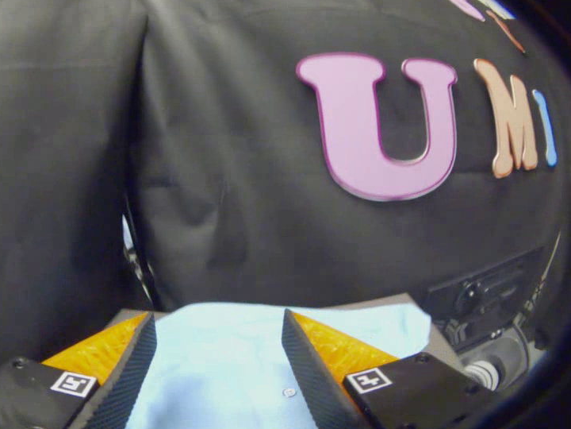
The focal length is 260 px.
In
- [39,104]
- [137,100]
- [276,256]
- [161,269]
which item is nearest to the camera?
[39,104]

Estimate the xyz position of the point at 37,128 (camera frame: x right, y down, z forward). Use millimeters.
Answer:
(-243, -106, 158)

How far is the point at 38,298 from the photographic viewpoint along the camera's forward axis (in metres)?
0.16

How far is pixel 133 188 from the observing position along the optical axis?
36.6cm

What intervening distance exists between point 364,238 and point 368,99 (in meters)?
0.28

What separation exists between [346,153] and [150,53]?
384 mm

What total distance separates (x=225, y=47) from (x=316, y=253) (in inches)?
18.06

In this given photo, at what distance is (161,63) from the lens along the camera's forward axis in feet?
1.06

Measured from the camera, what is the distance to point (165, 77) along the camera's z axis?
0.33m

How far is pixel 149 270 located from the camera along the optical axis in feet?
1.34

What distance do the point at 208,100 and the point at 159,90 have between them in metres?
0.08

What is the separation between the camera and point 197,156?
1.287 feet

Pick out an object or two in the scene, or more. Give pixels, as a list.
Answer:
- bench (385, 304)

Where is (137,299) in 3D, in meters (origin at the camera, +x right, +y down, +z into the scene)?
(-0.247, 0.172, 0.374)

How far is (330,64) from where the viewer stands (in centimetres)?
36.7

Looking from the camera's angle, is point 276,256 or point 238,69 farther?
point 276,256

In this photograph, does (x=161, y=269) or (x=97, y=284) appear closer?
(x=97, y=284)

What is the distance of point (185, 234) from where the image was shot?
1.357ft
